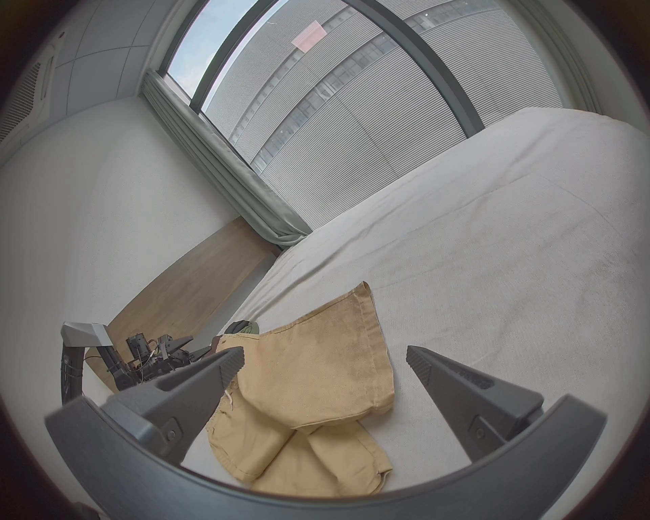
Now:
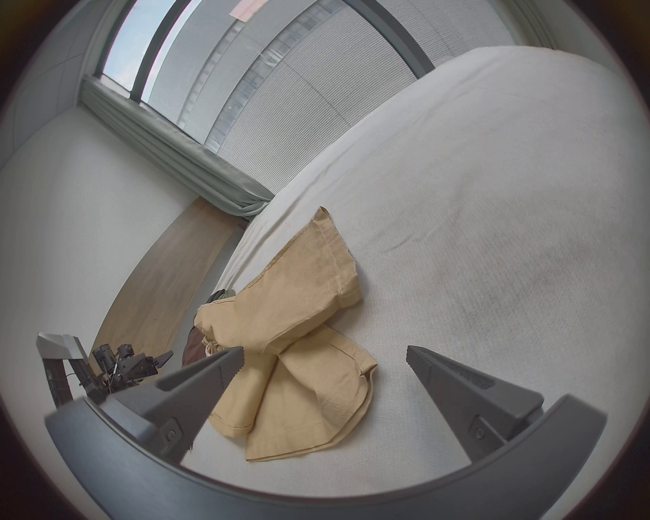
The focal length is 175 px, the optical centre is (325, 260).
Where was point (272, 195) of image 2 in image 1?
[310, 230]
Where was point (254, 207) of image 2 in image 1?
[290, 238]
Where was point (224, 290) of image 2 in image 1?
[248, 322]
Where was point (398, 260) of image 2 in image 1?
hidden
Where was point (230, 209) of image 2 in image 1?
[267, 236]
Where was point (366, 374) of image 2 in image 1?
[381, 473]
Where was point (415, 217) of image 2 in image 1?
[457, 341]
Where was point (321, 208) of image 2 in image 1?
[363, 283]
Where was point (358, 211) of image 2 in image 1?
[402, 305]
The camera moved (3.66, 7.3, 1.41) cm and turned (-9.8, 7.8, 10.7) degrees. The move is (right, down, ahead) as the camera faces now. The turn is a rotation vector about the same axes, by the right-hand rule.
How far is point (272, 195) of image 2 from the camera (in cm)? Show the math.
Match in image 1: (310, 230)
Lens distortion: small
Corrected for the turn = (310, 230) rotated by (9.8, -7.8, -10.7) degrees = (276, 203)
Shift in y = 203 - 195 = 8 px, too small to triangulate
Estimated depth ≈ 127.7 cm
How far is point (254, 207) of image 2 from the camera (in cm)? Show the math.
Match in image 1: (290, 238)
Lens distortion: small
Corrected for the turn = (290, 238) rotated by (9.8, -7.8, -10.7) degrees = (256, 215)
Shift in y = 215 - 207 = 8 px, too small to triangulate
Estimated depth ≈ 123.1 cm
